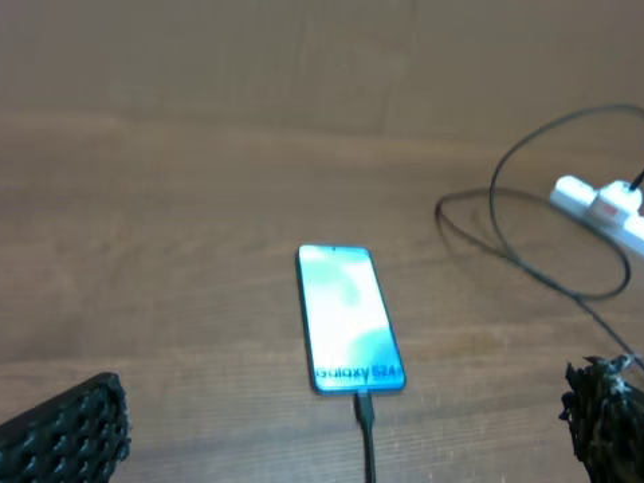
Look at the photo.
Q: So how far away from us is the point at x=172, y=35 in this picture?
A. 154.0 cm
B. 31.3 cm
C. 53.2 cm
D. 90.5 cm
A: C. 53.2 cm
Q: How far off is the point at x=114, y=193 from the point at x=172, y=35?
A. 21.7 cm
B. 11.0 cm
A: A. 21.7 cm
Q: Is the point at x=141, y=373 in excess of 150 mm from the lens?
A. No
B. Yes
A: B. Yes
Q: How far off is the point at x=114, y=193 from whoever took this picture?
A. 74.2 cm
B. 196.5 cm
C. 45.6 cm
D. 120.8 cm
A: C. 45.6 cm
